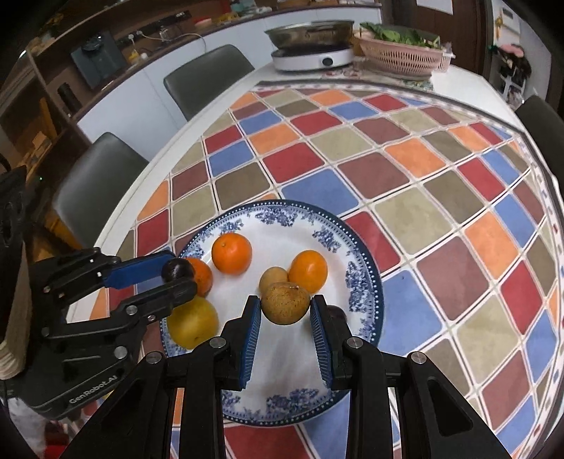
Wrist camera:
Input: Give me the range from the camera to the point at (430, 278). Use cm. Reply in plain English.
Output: The range from the camera to the point at (430, 278) is 16.7 centimeters.
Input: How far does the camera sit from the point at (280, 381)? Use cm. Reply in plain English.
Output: Seen from the camera, the point at (280, 381) lies at a depth of 15.3 centimeters.
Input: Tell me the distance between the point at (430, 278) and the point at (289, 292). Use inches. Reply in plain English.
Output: The actual distance between the point at (430, 278) and the point at (289, 292) is close to 5.5 inches.
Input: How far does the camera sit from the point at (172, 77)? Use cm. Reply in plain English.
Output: Relative to the camera, the point at (172, 77) sits at a depth of 50.5 centimeters.
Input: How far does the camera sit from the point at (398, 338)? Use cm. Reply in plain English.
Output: From the lens, the point at (398, 338) is about 15.1 centimeters away.
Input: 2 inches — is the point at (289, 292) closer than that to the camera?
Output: no
